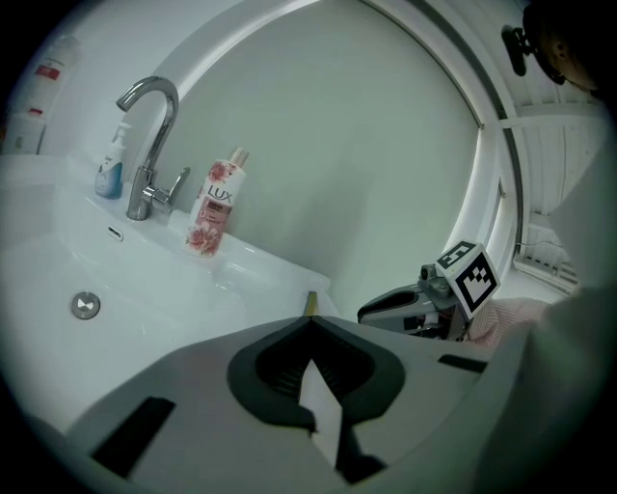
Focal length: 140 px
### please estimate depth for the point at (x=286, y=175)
0.430 m

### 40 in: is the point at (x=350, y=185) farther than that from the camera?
no

